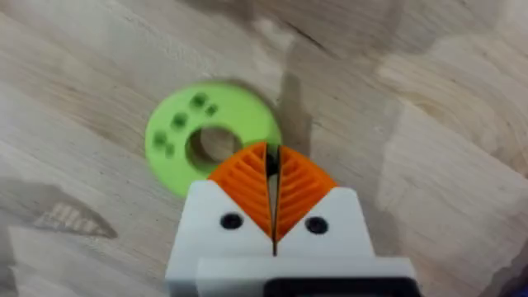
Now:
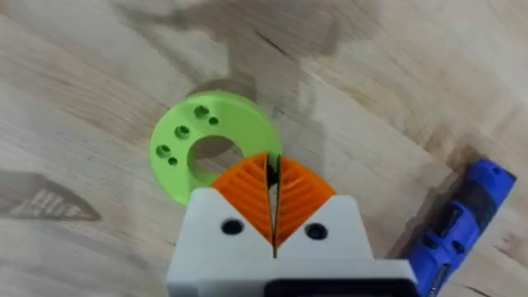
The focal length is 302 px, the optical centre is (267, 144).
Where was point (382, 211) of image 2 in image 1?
[457, 255]
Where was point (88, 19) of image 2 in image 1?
[91, 17]
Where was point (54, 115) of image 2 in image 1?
[64, 125]
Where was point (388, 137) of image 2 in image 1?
[470, 159]
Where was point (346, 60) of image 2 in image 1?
[409, 55]
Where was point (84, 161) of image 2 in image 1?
[97, 174]
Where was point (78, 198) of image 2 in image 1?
[94, 213]
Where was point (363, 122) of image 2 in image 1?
[432, 138]
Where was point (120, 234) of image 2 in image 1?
[136, 254]
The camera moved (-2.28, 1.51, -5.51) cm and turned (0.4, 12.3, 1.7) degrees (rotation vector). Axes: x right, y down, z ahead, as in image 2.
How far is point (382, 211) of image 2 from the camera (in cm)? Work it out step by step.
Same point in image 1: (457, 255)
Lens distortion: small
Corrected for the turn = (457, 255) rotated by (-0.4, -12.3, -1.7) degrees = (379, 242)
Parallax in y = 242 − 211 = 31 px
Pixels from centre = 242 − 144 = 98 px
Depth = (focal length × move down − pixels from centre × move ahead) / parallax = (302 × 1.51 − 98 × (-5.51)) / 31 = (456.02 − (-539.98)) / 31 = 996 / 31 = 32.1 cm
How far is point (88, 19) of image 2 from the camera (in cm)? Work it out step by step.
Same point in image 1: (91, 17)
Lens distortion: small
Corrected for the turn = (91, 17) rotated by (-0.4, -12.3, -1.7) degrees = (-14, 5)
Parallax in x = -14 − 88 = -102 px
Pixels from centre = -14 − 267 = -281 px
Depth = (focal length × move right − pixels from centre × move ahead) / parallax = (302 × (-2.28) − (-281) × (-5.51)) / (-102) = (-688.56 − 1548.31) / (-102) = -2236.87 / (-102) = 21.9 cm
